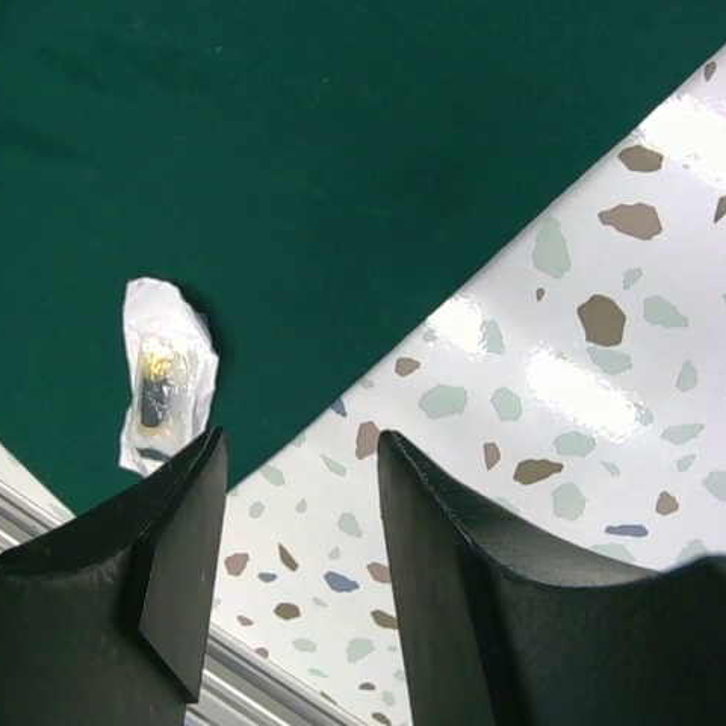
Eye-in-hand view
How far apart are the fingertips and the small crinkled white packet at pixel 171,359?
0.148 m
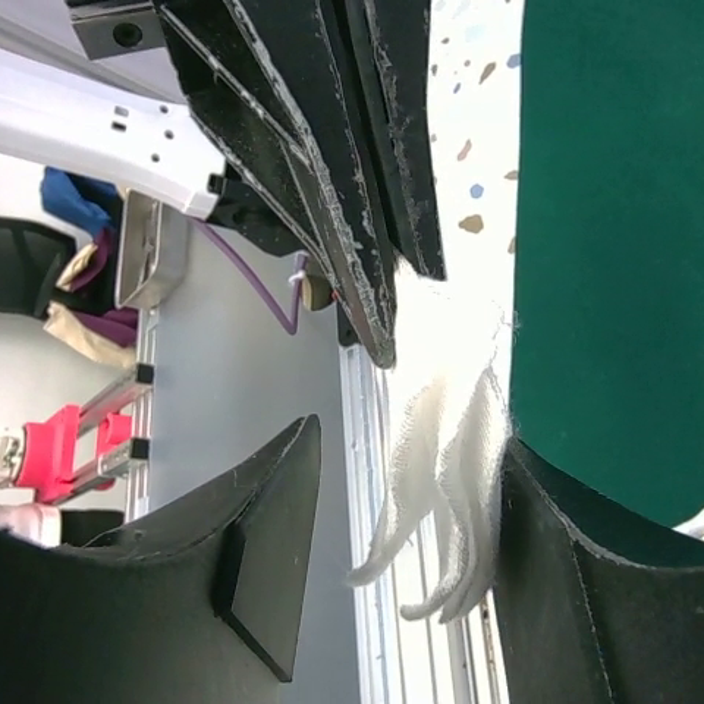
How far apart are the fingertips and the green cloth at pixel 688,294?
0.217 m
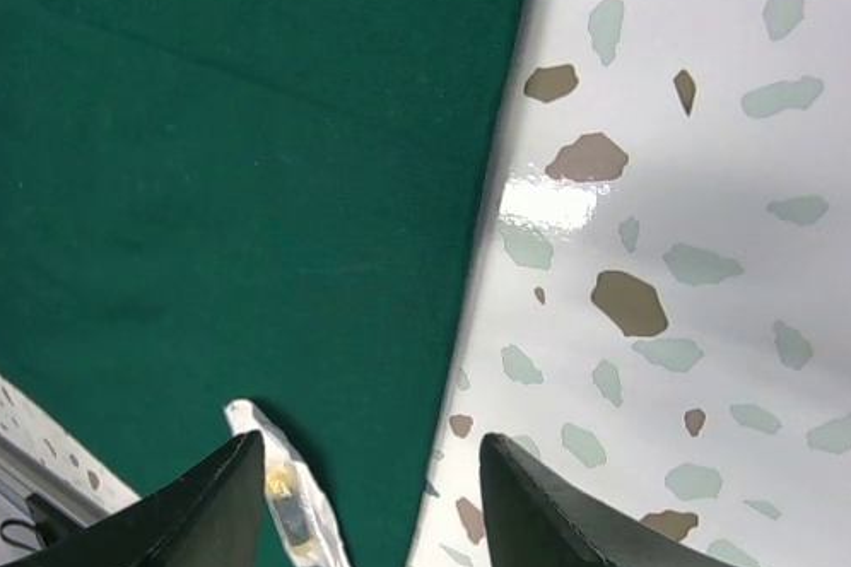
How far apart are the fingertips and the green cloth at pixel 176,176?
0.171 m
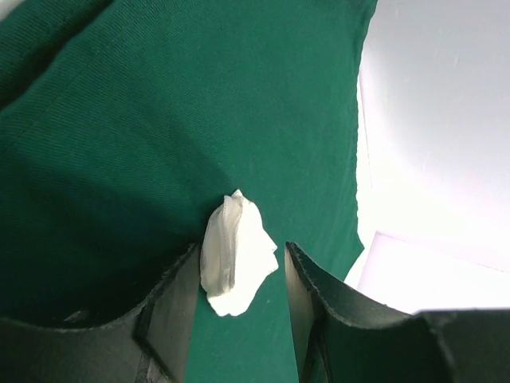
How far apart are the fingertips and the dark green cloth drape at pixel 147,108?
0.076 m
